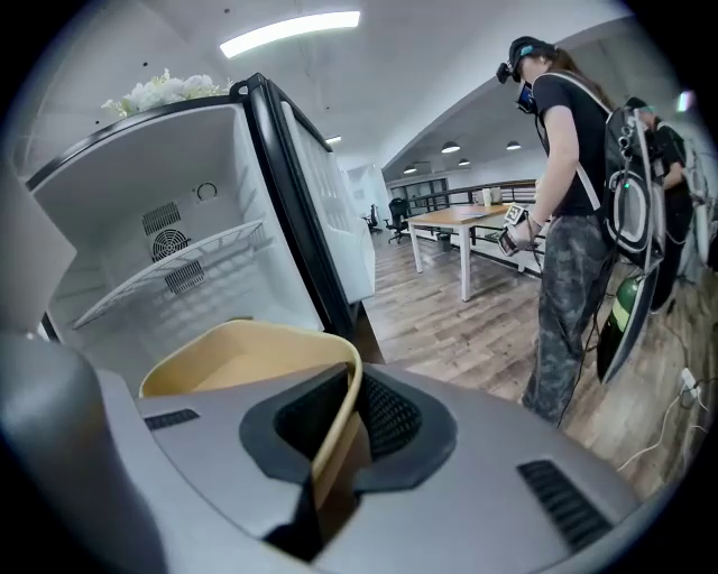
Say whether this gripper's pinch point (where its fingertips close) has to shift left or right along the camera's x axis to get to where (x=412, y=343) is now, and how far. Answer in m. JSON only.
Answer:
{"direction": "right", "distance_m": 0.436}

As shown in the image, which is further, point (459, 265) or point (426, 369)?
point (459, 265)

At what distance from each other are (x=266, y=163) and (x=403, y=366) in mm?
1245

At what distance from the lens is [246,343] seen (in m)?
0.147

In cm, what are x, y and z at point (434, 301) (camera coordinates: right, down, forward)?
(79.1, 19.6, 162.8)

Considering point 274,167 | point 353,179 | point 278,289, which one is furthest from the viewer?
point 353,179

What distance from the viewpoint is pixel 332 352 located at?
0.121 meters

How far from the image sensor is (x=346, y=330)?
0.303 metres

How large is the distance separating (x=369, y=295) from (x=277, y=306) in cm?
25.7

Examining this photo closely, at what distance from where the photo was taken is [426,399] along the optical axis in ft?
0.205

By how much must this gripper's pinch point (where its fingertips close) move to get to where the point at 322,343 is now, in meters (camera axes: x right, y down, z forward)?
(-0.019, -0.006, 0.017)

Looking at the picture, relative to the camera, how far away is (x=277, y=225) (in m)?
0.240

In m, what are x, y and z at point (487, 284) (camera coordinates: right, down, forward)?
(1.414, 0.026, 1.572)

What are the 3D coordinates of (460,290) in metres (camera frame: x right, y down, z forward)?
(1.101, 0.097, 1.637)

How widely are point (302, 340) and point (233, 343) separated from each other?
0.280ft

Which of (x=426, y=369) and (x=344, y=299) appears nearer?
(x=344, y=299)

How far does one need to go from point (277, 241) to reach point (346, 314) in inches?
6.58

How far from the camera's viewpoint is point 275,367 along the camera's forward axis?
0.457 feet

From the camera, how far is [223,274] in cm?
35.0

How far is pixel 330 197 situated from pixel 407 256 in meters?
2.857

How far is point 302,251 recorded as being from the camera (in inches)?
9.78

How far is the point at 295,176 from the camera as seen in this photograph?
0.206 metres

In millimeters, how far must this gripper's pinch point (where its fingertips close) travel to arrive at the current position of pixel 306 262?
184

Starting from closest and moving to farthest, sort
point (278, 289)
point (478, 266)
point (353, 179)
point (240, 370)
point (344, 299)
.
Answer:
1. point (240, 370)
2. point (344, 299)
3. point (278, 289)
4. point (478, 266)
5. point (353, 179)

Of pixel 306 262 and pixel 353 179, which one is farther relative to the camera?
pixel 353 179

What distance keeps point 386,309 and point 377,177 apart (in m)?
3.797

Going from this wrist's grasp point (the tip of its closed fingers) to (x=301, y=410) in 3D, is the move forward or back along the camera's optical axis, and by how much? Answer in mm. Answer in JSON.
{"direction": "back", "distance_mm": 43}
